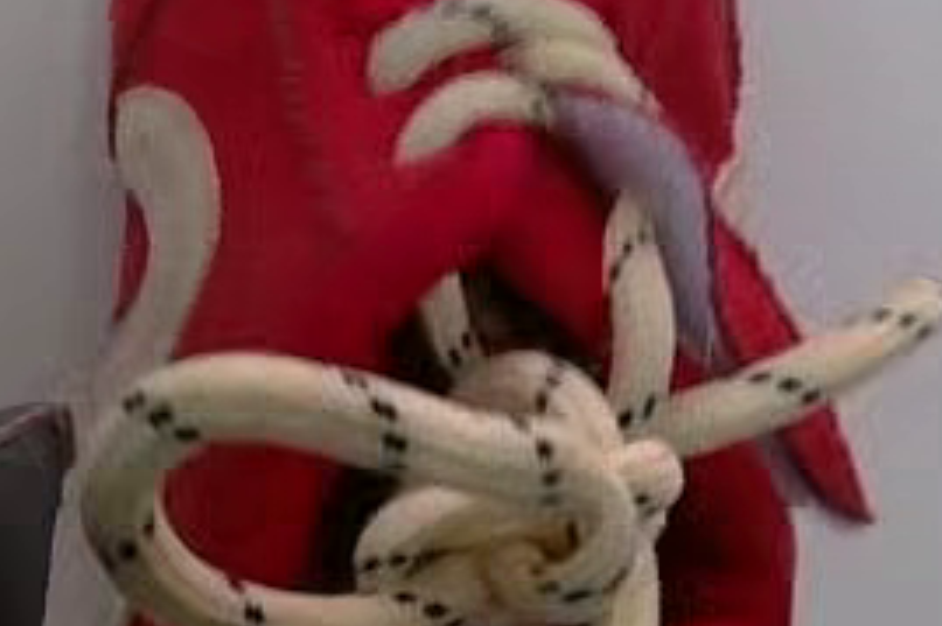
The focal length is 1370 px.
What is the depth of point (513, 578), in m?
0.087
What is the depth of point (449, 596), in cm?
8.7
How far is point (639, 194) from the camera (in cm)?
10.2
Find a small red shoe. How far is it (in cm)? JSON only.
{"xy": [442, 550], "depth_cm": 8.8}
